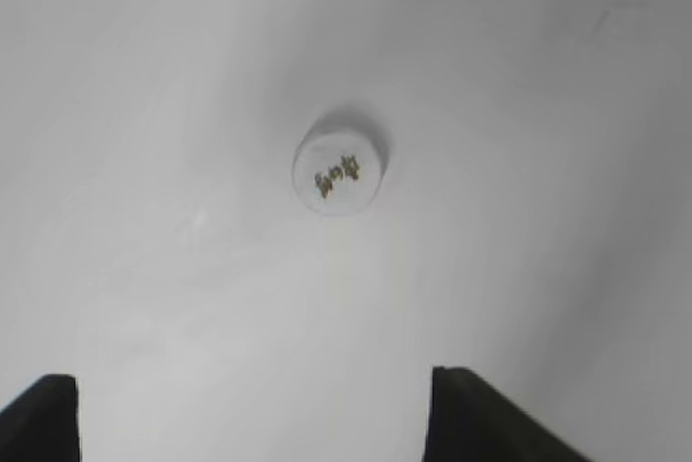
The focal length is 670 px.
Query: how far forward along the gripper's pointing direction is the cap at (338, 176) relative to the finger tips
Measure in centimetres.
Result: 10.8cm.
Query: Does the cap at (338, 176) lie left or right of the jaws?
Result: Right.
